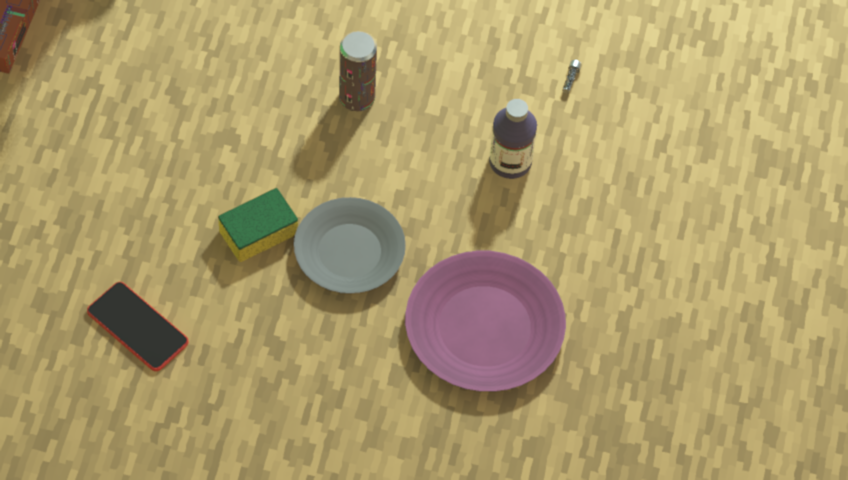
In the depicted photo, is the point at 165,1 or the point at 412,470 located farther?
the point at 165,1

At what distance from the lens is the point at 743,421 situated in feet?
10.645

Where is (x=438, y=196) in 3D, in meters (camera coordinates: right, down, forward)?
(0.021, -0.062, 3.411)

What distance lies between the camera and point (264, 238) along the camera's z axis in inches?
130.93

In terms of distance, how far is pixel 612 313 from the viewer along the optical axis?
332.4 cm

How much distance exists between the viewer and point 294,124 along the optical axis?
11.369 feet

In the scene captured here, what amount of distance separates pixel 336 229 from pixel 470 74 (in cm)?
33.5

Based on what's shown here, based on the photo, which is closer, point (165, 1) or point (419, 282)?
point (419, 282)

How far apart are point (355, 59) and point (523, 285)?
0.397m

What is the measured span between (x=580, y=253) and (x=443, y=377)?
29.0 cm

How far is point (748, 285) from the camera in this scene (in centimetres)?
335.5

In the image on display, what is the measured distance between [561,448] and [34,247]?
0.789m

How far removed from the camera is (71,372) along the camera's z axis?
324.3 centimetres

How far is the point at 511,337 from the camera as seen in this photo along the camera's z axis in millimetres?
3293

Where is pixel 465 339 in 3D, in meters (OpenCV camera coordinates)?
(0.057, 0.137, 3.289)

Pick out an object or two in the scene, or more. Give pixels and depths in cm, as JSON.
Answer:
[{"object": "can", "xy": [357, 71], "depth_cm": 338.9}, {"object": "plate", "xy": [349, 245], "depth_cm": 335.9}]

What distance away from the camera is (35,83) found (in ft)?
11.433
